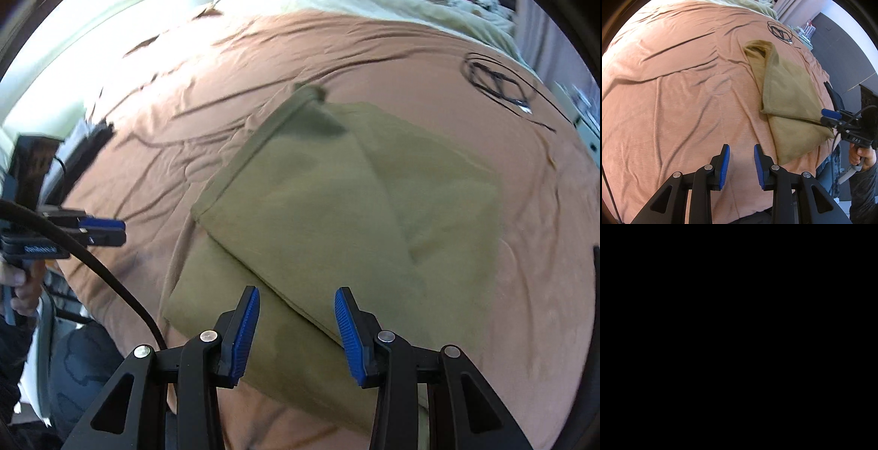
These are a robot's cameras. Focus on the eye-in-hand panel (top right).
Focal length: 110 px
The estimated depth of the olive-green garment at (788, 96) from the camera is 21.9 cm.
The estimated depth of the point at (808, 125) from the camera is 22.1 cm.
The estimated depth of the point at (690, 41) from the camera is 20.7 cm.
The estimated depth of the black line drawing at (780, 32) from the camera is 48.2 cm.
